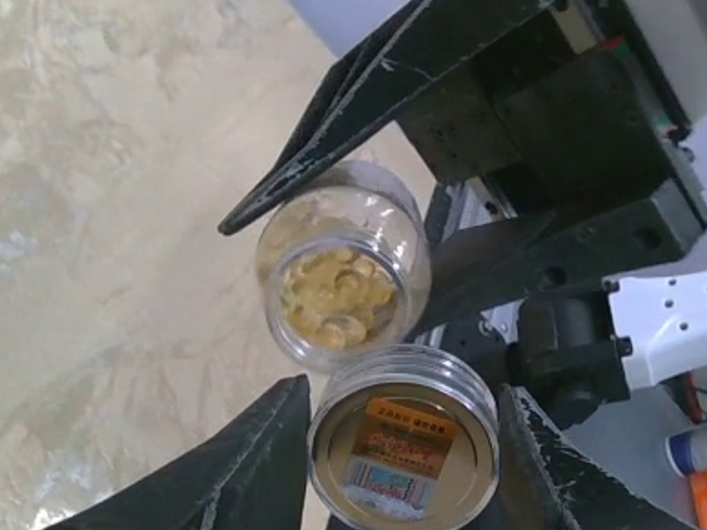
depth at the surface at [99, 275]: 15.3 in
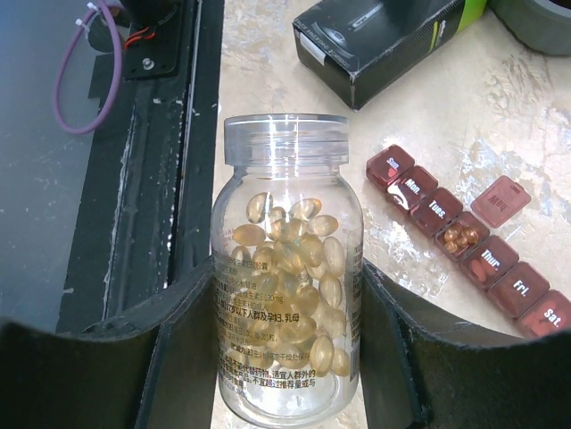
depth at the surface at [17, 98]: 17.7 in
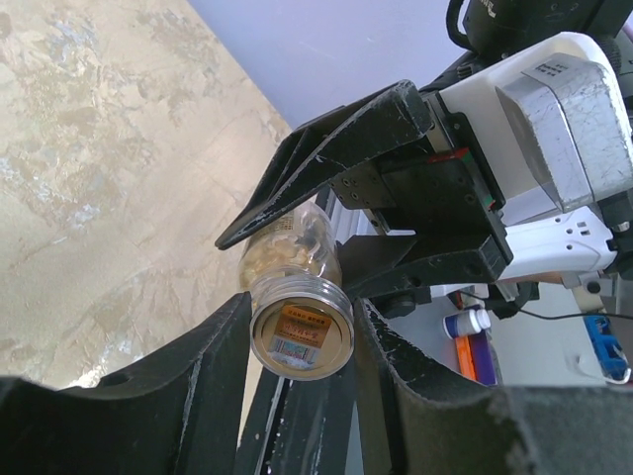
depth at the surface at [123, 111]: 15.1 in
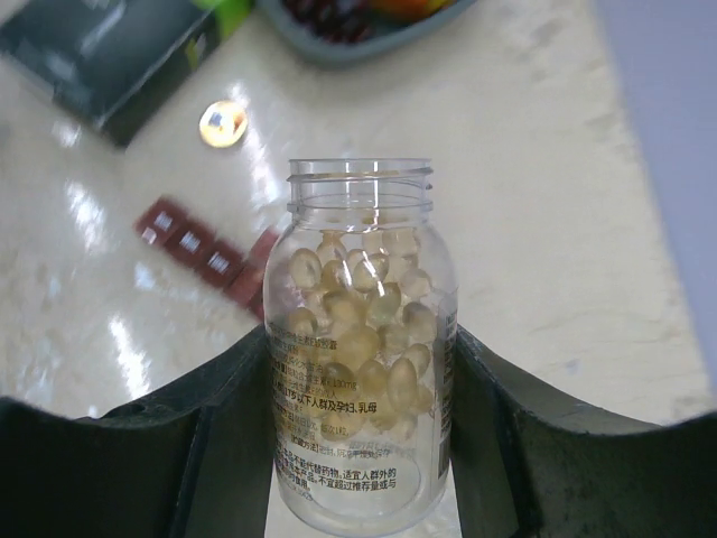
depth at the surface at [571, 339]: 18.9 in
